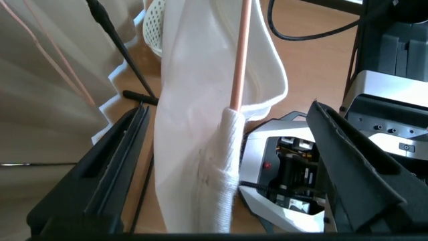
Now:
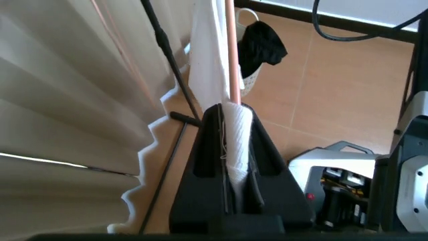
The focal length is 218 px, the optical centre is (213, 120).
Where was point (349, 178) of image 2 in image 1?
[300, 144]
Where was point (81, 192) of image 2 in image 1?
[25, 191]
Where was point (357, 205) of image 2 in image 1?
[307, 169]
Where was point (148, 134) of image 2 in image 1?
[100, 116]
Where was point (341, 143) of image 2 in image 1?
[293, 113]
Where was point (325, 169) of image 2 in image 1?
[280, 138]
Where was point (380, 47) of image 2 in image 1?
[326, 17]
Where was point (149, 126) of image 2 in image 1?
[100, 108]
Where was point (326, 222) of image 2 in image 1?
[281, 186]
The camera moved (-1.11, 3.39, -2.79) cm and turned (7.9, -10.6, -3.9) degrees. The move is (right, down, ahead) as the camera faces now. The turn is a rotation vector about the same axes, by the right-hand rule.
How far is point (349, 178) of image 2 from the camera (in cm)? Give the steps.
Same point in image 1: (300, 144)
Lens distortion: small
Without the rotation = (300, 144) rotated by (-7.9, 10.6, 3.9) degrees = (351, 187)
Parallax in y = 187 - 178 = 9 px, too small to triangulate
Depth by eye ≈ 100.3 cm
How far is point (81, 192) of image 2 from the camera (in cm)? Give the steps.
Same point in image 1: (25, 191)
Lens distortion: small
Without the rotation = (25, 191) rotated by (-7.9, 10.6, 3.9) degrees = (75, 203)
Parallax in y = 203 - 192 = 11 px
Pixels from centre = 203 - 120 = 83 px
Depth = (focal length × move down - pixels from centre × move ahead) / parallax = (218 × 3.39 - 83 × (-2.79)) / 11 = (739.02 - (-231.57)) / 11 = 970.59 / 11 = 88.2 cm
